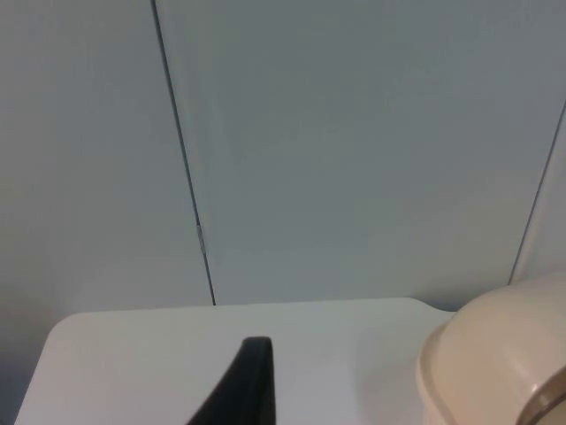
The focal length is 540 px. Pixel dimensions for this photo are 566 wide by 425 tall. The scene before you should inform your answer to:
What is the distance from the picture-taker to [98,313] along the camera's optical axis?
740 millimetres

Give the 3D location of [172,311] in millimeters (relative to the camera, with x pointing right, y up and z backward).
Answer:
(-154, -121, -739)

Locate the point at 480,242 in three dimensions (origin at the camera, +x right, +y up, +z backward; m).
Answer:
(0.241, -0.025, -0.677)

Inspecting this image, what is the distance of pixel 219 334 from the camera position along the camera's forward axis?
0.704 metres

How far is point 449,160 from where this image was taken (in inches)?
23.47

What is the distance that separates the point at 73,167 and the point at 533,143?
49.3cm

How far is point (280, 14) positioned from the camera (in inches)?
19.20

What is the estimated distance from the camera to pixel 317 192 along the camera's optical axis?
0.619 metres

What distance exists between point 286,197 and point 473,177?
8.30 inches

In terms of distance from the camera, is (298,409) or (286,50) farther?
(298,409)

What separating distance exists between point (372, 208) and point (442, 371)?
8.69 inches

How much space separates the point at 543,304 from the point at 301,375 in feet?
1.039

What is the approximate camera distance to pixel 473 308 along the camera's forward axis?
457mm

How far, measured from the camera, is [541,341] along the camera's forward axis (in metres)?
0.392

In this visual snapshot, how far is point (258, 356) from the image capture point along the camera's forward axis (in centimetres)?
10.4

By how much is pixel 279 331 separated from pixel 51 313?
0.310 meters

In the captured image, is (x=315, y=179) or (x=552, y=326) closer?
(x=552, y=326)

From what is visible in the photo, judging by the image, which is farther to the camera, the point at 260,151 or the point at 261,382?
the point at 260,151

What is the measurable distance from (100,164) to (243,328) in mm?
277

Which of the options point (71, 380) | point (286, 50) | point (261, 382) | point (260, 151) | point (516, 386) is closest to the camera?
point (261, 382)

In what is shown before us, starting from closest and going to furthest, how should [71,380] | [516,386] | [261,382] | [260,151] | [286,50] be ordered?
[261,382]
[516,386]
[286,50]
[260,151]
[71,380]

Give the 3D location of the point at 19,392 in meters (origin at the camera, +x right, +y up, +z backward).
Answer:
(-0.418, -0.267, -0.858)

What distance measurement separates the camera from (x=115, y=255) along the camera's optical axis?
672 millimetres
